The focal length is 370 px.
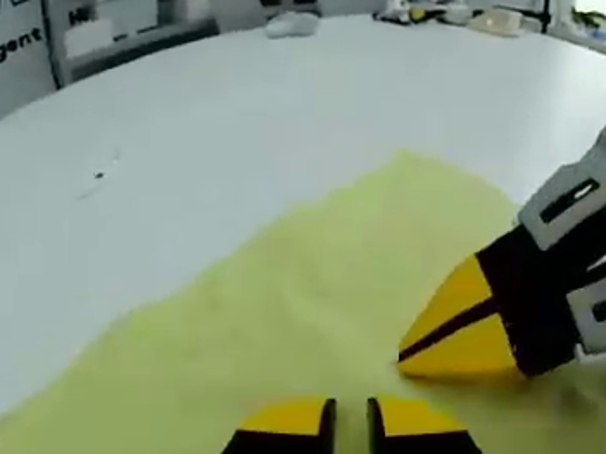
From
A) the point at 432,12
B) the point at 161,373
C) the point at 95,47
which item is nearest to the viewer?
the point at 161,373

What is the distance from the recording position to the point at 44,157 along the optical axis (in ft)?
1.187

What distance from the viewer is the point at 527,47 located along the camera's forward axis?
33.92 inches

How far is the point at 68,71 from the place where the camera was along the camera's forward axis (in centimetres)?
143.5

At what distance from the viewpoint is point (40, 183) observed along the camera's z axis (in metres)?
0.309

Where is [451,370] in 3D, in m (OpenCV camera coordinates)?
(0.051, 0.050, 0.114)

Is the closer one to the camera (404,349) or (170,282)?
(404,349)

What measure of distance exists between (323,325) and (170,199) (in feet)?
0.529

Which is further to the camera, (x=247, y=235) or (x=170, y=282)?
(x=247, y=235)

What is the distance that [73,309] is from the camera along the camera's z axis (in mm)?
181

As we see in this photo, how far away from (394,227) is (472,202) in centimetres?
6.4

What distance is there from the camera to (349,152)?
0.993 ft

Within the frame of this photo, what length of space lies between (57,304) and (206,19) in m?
2.131

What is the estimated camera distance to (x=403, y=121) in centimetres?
35.6

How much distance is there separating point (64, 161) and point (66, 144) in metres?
0.060

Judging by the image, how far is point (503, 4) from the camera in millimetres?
3728

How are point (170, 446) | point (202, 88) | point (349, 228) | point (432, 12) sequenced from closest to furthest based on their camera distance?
point (170, 446), point (349, 228), point (202, 88), point (432, 12)

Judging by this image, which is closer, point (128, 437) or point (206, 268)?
point (128, 437)

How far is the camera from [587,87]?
547 millimetres

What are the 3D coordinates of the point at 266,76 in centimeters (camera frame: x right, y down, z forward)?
(-5.8, -22.2, 51.4)

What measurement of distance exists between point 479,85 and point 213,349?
51.5cm

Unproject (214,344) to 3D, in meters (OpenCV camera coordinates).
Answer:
(-0.041, 0.053, 0.160)
